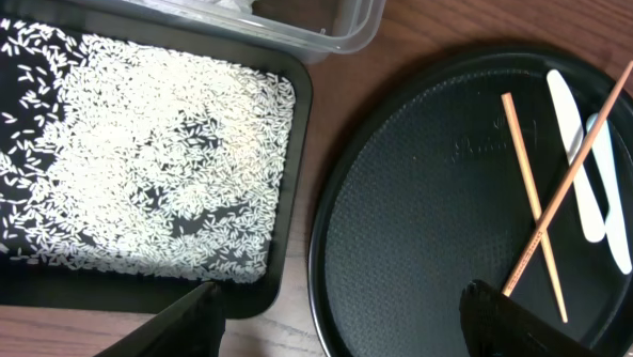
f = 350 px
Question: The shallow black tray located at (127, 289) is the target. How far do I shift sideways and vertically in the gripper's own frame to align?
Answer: left by 16.0 cm, down by 11.3 cm

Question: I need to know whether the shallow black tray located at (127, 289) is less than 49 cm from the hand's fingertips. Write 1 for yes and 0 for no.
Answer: 1

